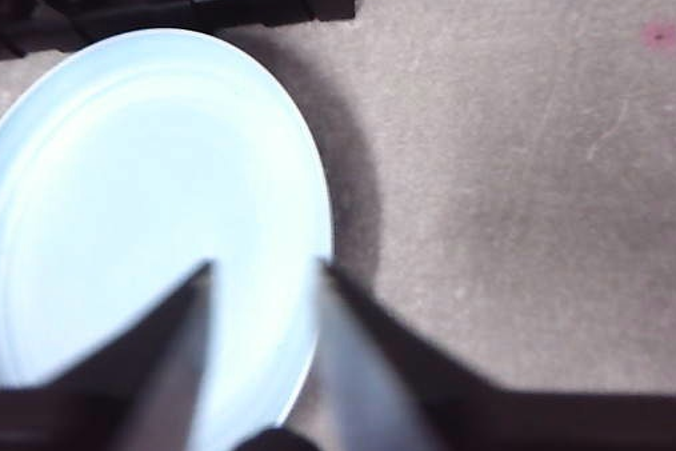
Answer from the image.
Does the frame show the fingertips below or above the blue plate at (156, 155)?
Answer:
below
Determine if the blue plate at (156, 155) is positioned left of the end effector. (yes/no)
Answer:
yes
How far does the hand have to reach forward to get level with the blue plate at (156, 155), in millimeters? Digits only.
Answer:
150
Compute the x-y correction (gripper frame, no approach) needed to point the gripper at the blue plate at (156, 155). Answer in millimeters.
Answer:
left: 51, then down: 30
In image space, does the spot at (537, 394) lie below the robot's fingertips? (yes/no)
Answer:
yes
